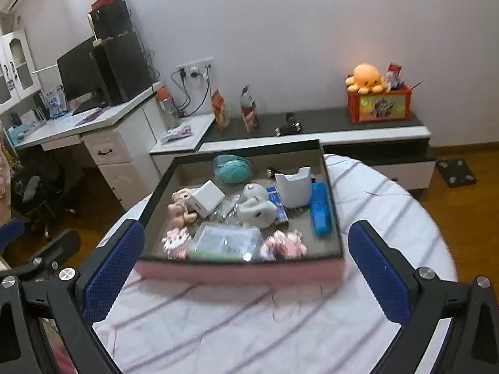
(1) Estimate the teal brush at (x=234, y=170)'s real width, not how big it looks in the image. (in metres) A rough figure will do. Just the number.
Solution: 0.07
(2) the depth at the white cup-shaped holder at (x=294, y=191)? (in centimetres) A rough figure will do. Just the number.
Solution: 35
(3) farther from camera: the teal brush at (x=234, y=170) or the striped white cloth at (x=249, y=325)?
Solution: teal brush
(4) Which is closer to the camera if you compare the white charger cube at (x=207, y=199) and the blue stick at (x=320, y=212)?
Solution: blue stick
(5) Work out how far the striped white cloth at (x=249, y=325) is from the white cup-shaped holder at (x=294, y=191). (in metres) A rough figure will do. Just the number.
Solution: 0.20
